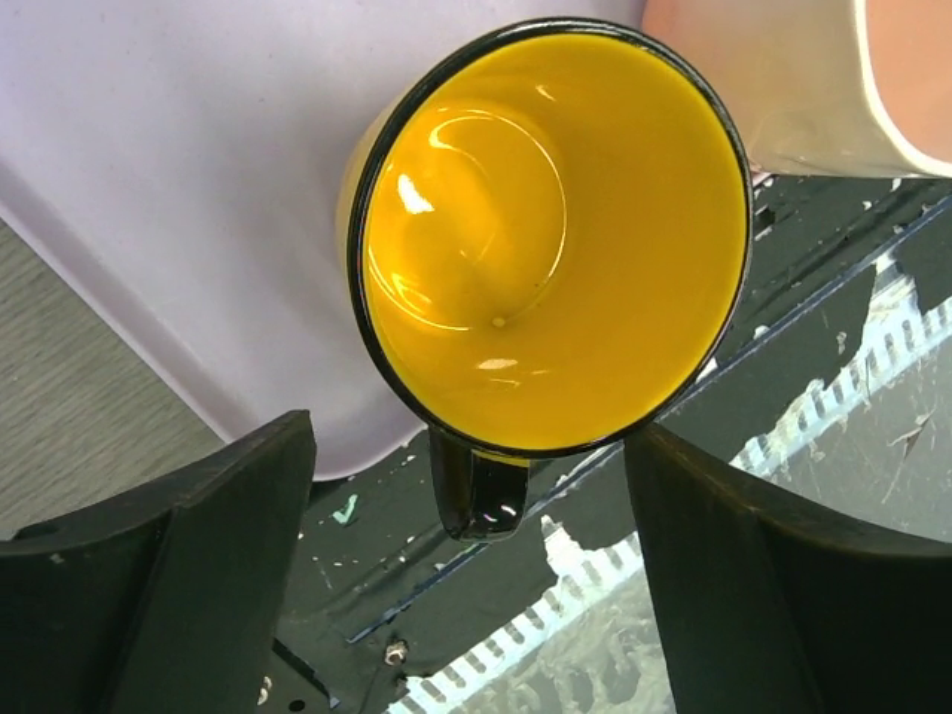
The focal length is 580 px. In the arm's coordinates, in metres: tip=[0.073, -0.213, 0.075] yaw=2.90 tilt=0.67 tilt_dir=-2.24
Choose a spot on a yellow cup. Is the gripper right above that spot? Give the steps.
Yellow cup: pixel (543, 208)
Going straight down, the gripper lands at: (467, 425)
Offset right in the picture ≈ 0.036 m
Offset up in the picture ≈ 0.053 m
Picture right, in the arm's axes = (cos(yaw), sin(yaw)) = (cos(2.90), sin(2.90)) = (-0.971, 0.239)
Picture up, in the arm's axes = (-sin(yaw), cos(yaw)) = (-0.239, -0.971)
Move = offset right · picture right + offset up · picture up = 0.036 · (-0.971, 0.239) + 0.053 · (-0.239, -0.971) = (-0.048, -0.043) m
New position = tip + move = (0.073, -0.213) + (-0.048, -0.043) = (0.025, -0.256) m
Length of the move = √((-0.048)² + (-0.043)²) = 0.064 m
Lined up (within 0.02 m)? 0.064 ≥ 0.02, so no
